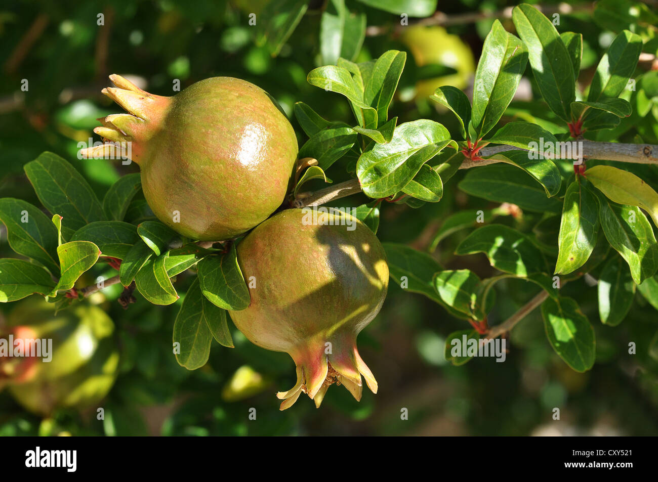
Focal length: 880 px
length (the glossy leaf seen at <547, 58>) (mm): 58
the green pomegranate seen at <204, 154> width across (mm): 64
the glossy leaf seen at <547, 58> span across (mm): 18
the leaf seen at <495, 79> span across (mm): 19
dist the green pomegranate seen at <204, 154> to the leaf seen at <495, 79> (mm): 133
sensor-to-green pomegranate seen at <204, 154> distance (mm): 341
